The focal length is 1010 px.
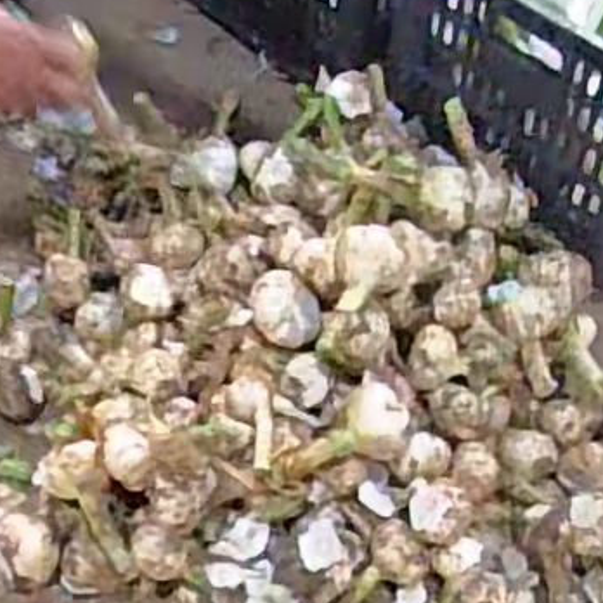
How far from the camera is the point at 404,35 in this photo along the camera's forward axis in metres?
0.950

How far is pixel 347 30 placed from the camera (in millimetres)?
997

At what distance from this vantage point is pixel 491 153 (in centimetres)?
93.0

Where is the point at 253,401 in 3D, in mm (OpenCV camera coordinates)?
(-38, 80, 799)

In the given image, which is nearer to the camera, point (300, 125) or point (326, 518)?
point (326, 518)

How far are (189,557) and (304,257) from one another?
10.28 inches

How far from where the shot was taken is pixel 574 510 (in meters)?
0.804

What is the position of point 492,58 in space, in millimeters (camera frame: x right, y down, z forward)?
(165, -207, 878)

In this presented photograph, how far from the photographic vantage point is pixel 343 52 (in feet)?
3.303

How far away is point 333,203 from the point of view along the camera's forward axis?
2.897 feet

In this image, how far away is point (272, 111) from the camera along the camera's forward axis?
106.9 centimetres

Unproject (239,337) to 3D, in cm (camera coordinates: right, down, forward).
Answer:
(-5.1, 3.1, 85.2)

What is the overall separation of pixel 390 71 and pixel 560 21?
212 mm

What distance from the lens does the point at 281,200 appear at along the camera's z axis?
0.933 m

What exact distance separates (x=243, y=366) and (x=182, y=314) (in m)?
0.124

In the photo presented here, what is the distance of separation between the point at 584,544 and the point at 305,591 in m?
0.231

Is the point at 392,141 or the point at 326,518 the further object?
the point at 392,141

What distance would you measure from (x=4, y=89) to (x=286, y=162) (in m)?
0.248

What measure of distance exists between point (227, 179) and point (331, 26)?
0.598 ft

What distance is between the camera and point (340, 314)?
2.502 ft
